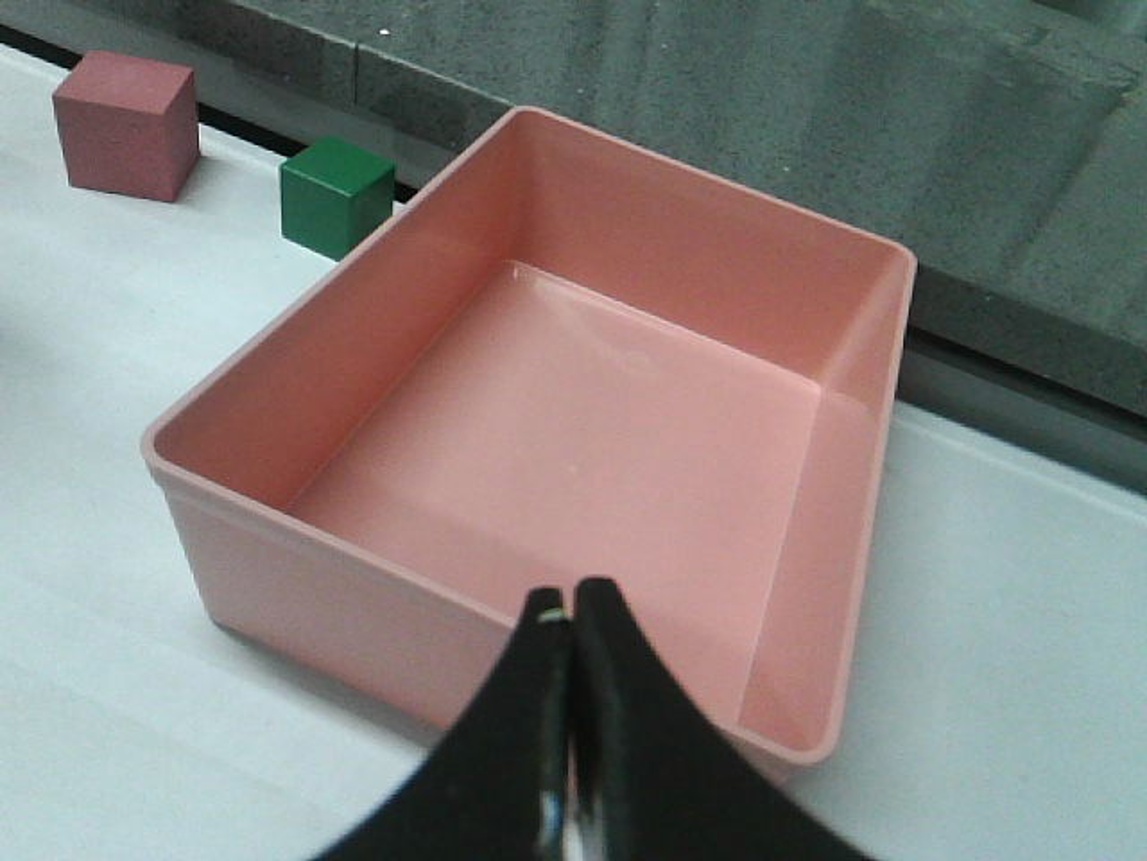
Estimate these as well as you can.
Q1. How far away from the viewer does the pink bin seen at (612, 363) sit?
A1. 51.9 cm

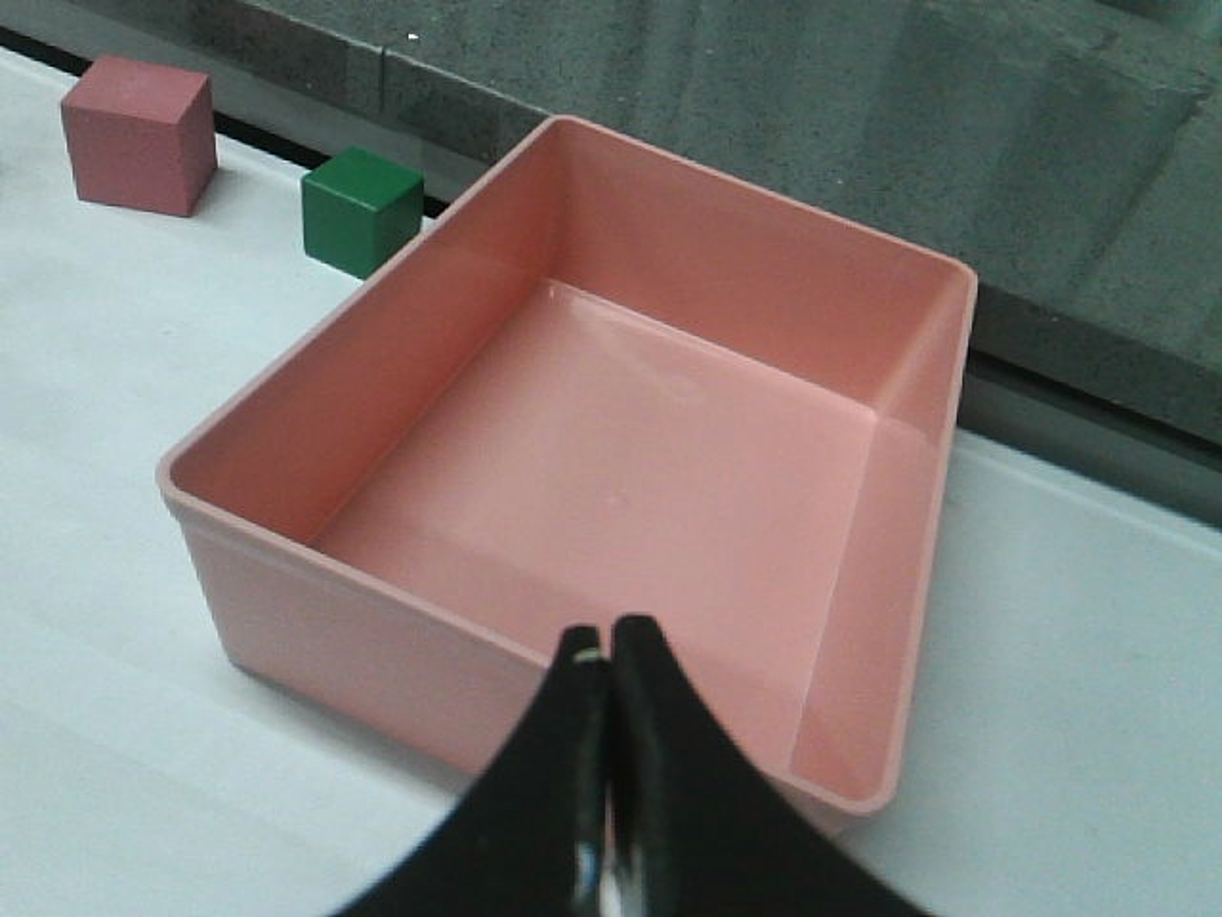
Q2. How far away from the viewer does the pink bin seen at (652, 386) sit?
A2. 52.1 cm

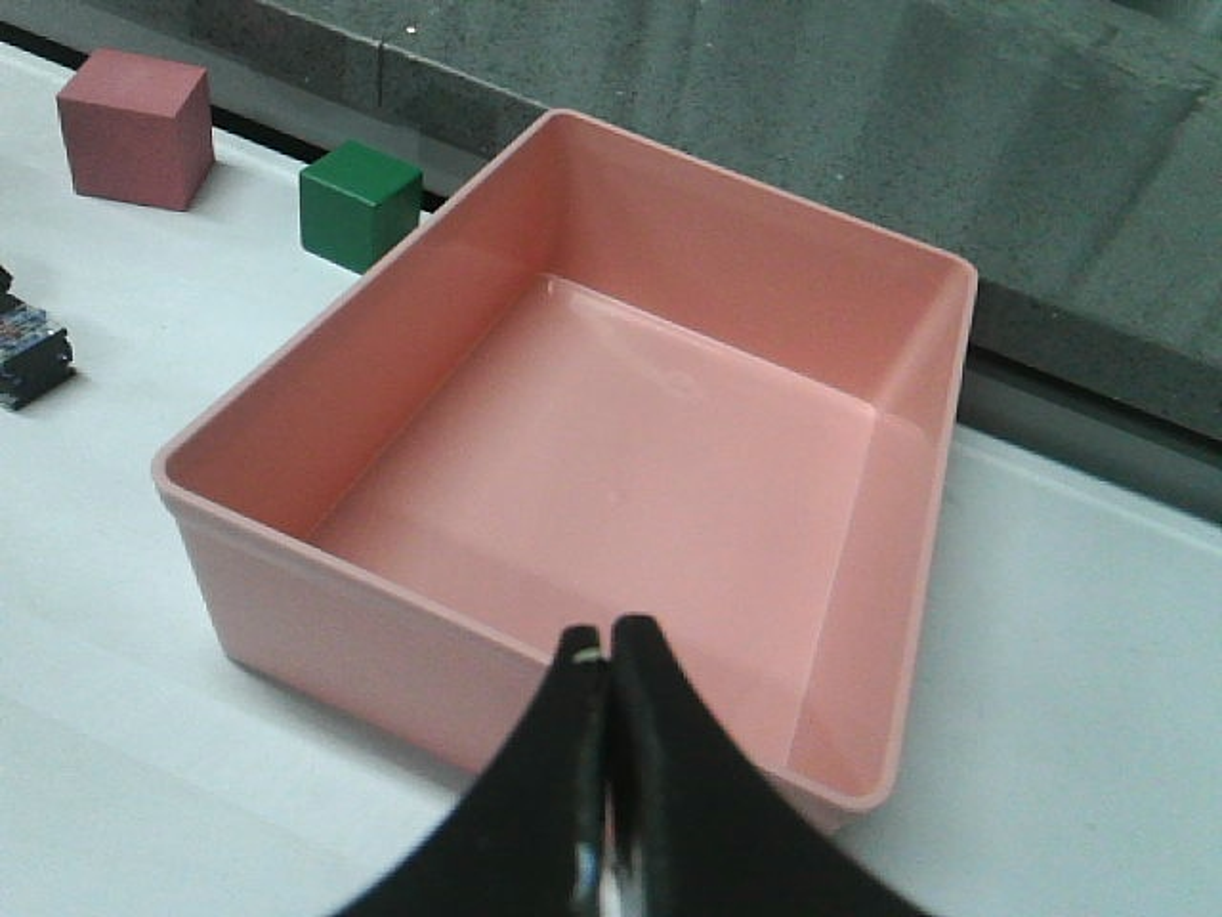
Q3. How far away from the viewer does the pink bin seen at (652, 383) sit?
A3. 51.9 cm

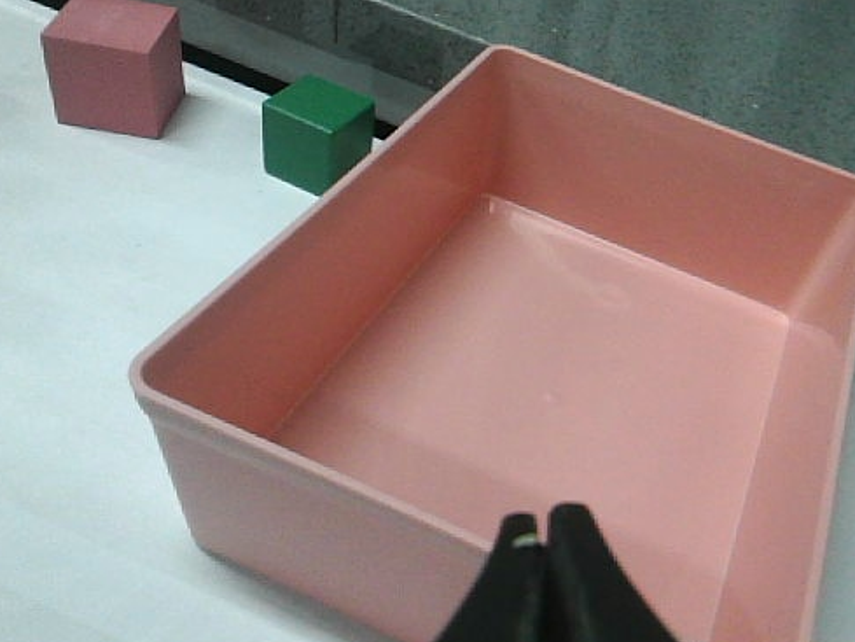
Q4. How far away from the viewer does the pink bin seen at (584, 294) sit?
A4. 52.0 cm

